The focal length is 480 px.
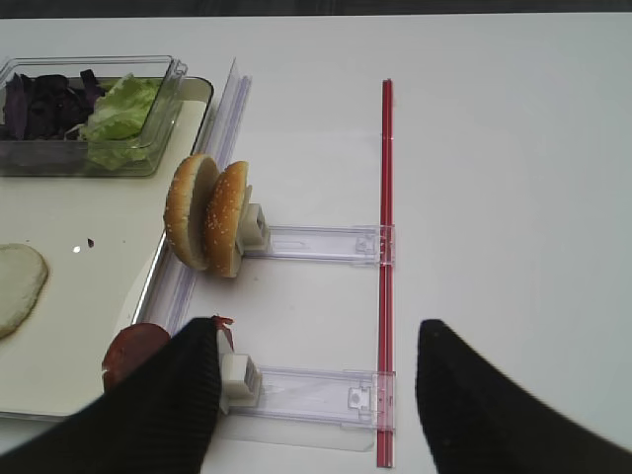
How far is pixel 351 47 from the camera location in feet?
1.944

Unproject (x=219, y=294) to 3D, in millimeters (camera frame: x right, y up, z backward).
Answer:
(-80, -59, -392)

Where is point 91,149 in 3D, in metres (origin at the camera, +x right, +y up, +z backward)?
(-0.211, 0.067, -0.450)

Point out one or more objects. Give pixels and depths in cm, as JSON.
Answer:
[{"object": "patties", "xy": [133, 352], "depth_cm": 30.9}]

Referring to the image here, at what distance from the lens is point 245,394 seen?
107 millimetres

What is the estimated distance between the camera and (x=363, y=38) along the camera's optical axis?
603 millimetres

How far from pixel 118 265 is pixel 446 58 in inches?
16.61

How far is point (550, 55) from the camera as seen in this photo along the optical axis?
0.558 metres

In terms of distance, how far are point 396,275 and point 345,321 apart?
2.31 inches

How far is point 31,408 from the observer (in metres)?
0.346

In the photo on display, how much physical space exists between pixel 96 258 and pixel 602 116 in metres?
0.505

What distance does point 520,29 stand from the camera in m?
0.593

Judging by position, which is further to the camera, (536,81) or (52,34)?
(52,34)

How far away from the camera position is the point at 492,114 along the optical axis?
19.84 inches

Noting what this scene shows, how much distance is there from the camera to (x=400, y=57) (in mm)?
574

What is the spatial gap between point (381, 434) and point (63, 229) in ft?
1.076

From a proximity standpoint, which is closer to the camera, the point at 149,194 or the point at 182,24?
the point at 149,194

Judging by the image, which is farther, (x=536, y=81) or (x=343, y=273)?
(x=536, y=81)
